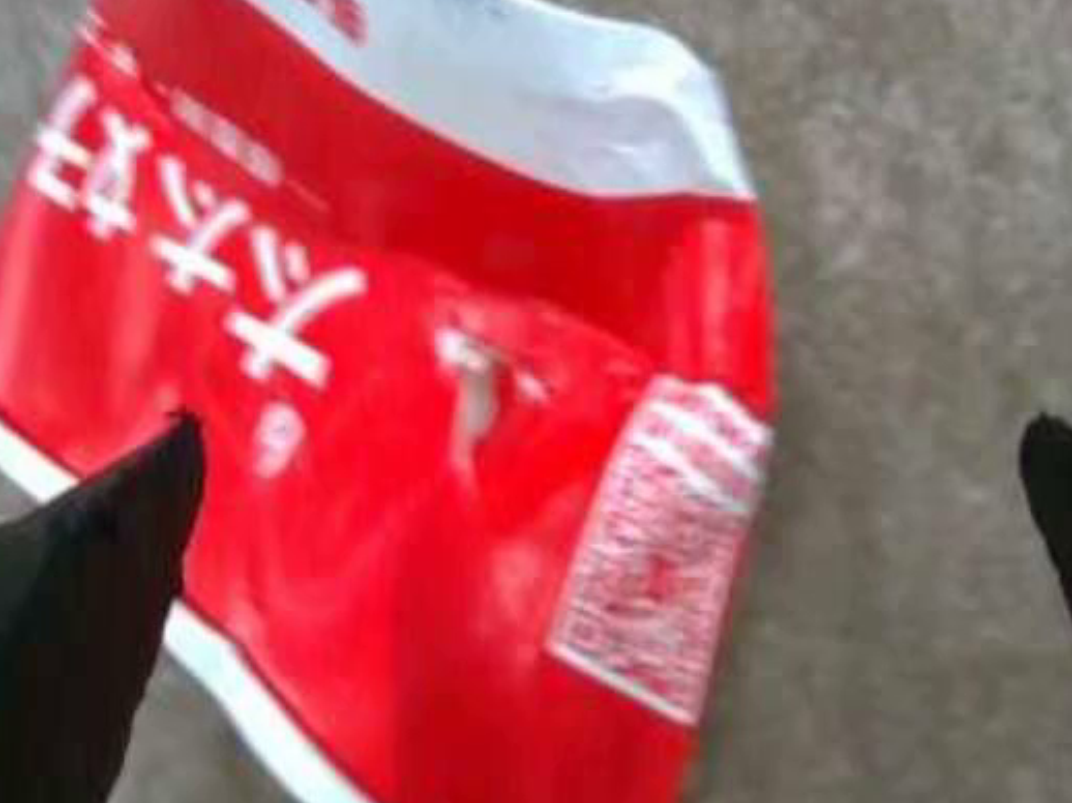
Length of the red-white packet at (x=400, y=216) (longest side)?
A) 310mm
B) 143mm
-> B) 143mm
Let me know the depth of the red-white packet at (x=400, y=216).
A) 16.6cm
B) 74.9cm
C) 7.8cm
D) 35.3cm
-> A) 16.6cm
